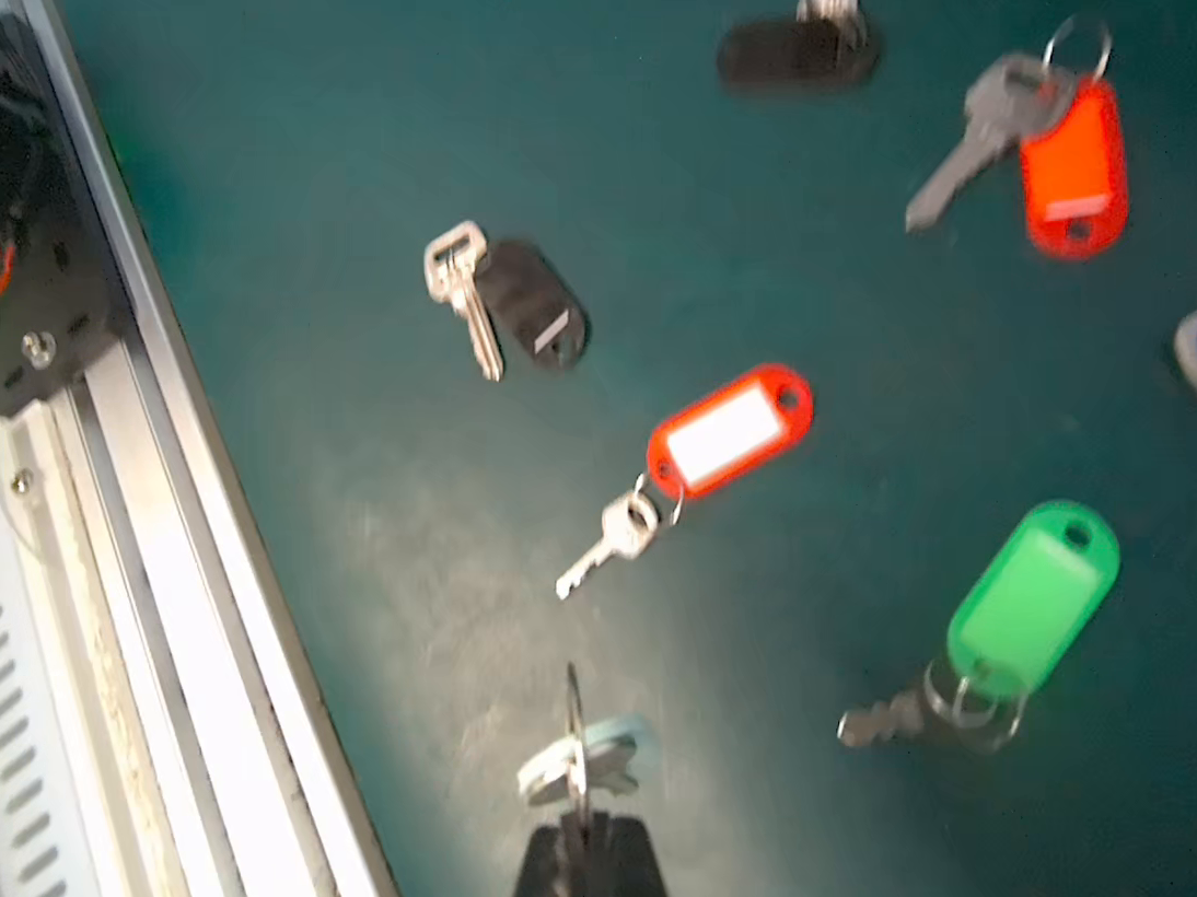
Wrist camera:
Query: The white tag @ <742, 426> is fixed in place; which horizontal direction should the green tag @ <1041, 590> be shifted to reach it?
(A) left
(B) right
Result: A
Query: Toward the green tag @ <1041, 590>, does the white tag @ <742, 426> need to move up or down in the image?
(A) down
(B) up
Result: A
